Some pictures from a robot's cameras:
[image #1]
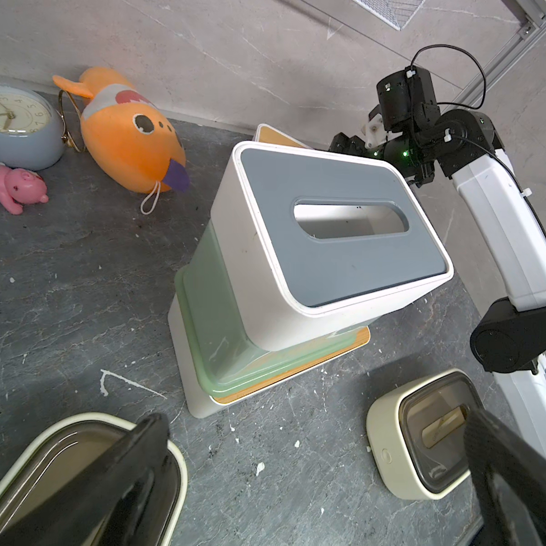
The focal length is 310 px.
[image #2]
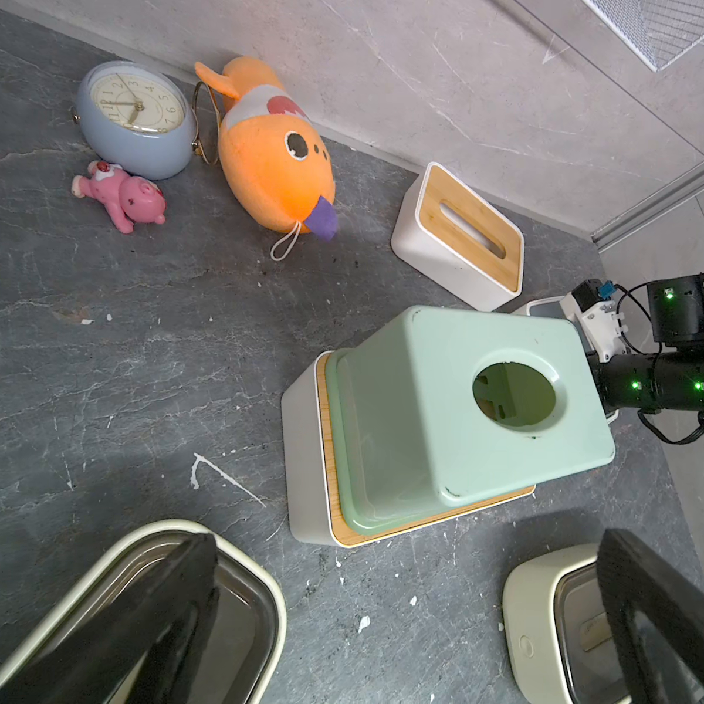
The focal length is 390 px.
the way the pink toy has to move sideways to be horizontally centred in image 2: right.
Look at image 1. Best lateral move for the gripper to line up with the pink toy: left.
